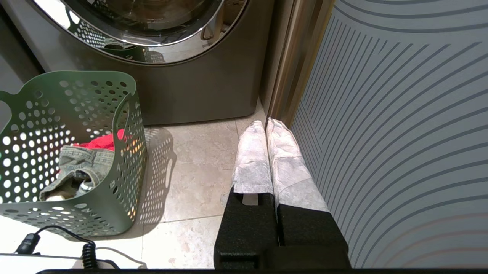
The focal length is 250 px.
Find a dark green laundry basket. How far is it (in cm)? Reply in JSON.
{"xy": [71, 107], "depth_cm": 72.7}
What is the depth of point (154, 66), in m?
0.740
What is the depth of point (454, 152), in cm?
19.5
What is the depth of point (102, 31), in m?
0.629
